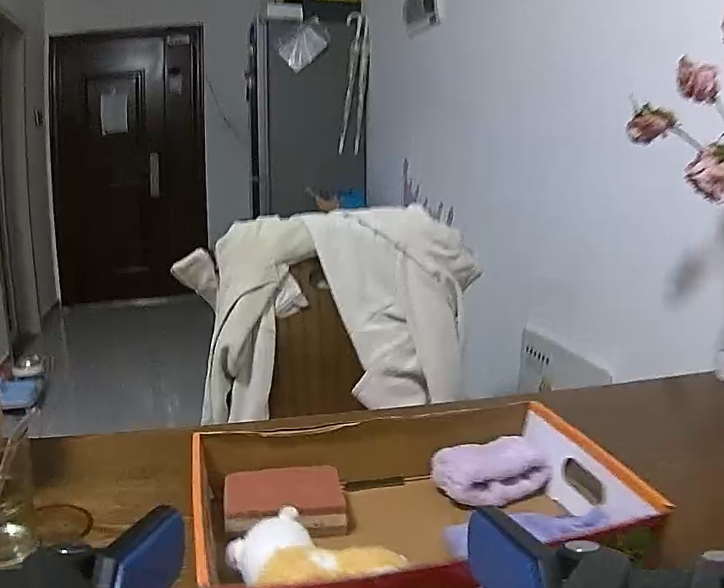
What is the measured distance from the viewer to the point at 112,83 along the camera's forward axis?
4309 mm

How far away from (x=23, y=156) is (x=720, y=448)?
4.20 metres

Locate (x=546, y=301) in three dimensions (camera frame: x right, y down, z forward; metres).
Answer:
(0.497, 0.014, 1.658)

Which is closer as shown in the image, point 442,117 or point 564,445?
point 564,445

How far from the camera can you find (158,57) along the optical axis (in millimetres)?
4371

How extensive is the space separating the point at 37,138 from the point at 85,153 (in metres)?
0.42

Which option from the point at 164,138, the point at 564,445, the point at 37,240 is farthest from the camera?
the point at 164,138

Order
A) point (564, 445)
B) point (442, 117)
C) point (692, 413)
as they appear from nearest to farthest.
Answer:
point (564, 445), point (692, 413), point (442, 117)

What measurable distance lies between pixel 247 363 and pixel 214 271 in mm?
206

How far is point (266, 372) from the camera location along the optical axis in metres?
1.21

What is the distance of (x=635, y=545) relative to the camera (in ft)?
1.28

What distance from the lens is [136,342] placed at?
11.966ft

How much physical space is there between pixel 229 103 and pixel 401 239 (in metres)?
3.72

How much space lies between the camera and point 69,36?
413.1 centimetres

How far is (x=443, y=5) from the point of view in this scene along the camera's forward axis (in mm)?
2136

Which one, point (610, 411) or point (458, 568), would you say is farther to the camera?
point (610, 411)

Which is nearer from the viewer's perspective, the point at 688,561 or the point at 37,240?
the point at 688,561

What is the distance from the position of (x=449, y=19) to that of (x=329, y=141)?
3.830ft

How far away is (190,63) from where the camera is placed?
444.3cm

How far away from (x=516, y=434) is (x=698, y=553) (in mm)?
219

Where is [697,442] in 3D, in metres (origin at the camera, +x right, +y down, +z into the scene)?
(0.402, 0.166, 0.662)

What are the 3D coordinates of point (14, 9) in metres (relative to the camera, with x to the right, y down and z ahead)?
(-2.108, -1.841, 3.230)

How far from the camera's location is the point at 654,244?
122.6cm
